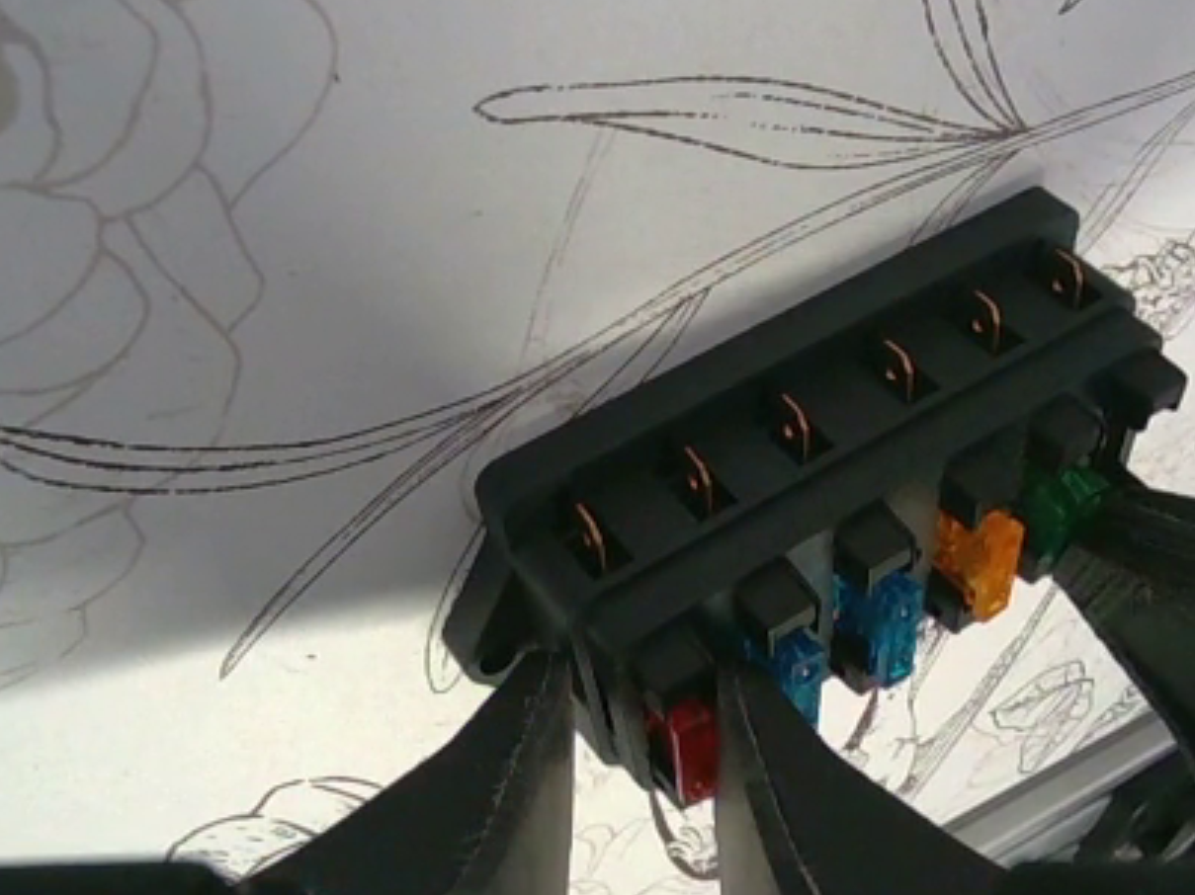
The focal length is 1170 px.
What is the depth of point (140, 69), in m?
0.092
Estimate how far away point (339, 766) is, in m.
0.161
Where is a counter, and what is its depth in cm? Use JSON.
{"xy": [152, 505], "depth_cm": 11.8}
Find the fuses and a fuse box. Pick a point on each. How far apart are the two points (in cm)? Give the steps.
Fuses: at (980, 564), depth ≈ 15.3 cm
Fuse box: at (819, 490), depth ≈ 14.4 cm
Gap in the image plane ≈ 2.4 cm
Depth gap = 15.3 − 14.4 = 0.9 cm
Distance = √(gap in the image plane² + depth gap²) = √(2.4² + 0.9²) = 2.6 cm
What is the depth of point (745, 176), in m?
0.135
